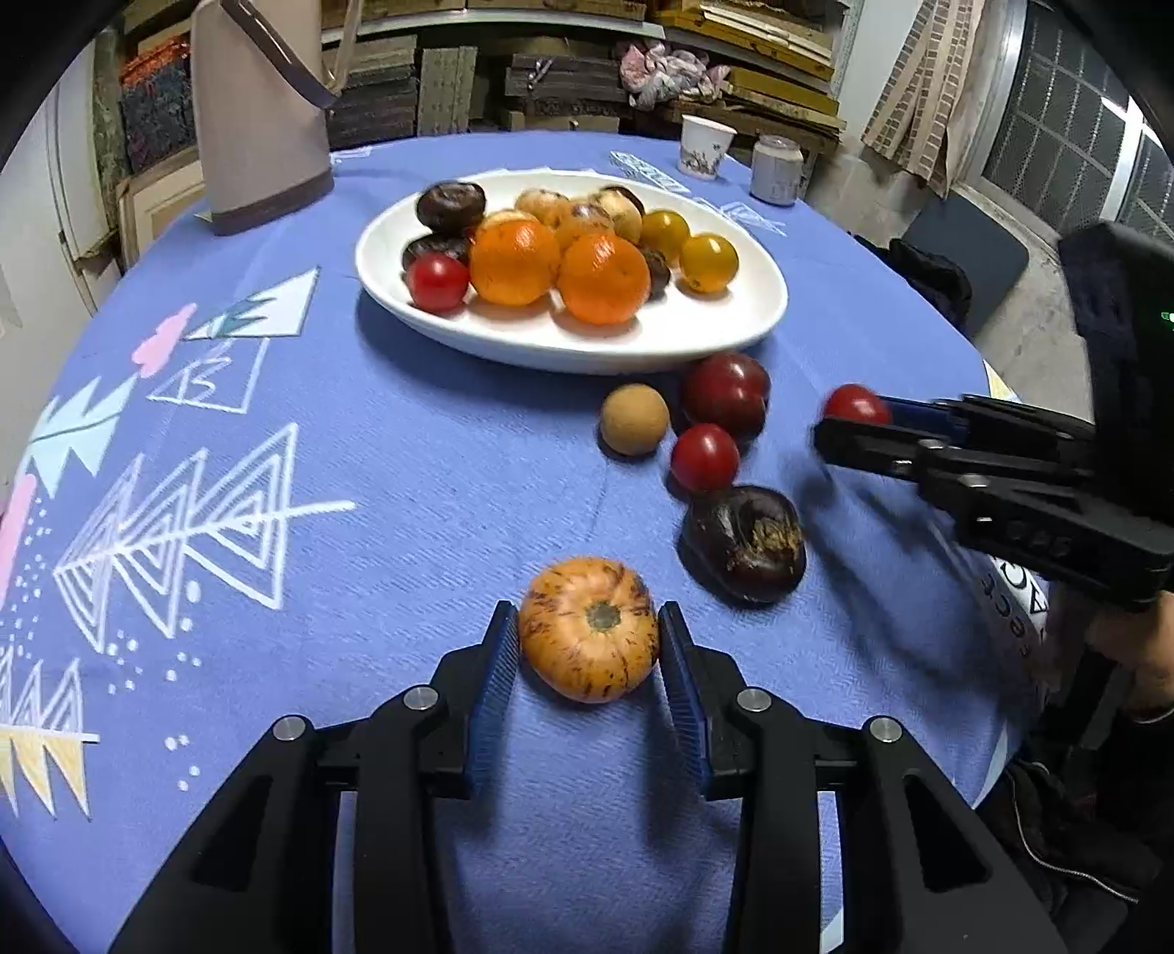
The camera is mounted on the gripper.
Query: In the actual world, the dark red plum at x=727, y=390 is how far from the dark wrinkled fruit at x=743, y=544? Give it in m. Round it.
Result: Around 0.06 meters.
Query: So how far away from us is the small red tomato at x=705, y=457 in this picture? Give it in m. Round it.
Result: The depth is 0.16 meters.
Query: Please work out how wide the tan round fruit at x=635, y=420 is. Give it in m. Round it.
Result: About 0.03 meters, judging by the image.
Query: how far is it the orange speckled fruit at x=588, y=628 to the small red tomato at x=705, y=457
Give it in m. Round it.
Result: Approximately 0.08 meters.
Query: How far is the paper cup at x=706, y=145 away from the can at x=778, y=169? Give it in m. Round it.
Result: Roughly 0.10 meters.
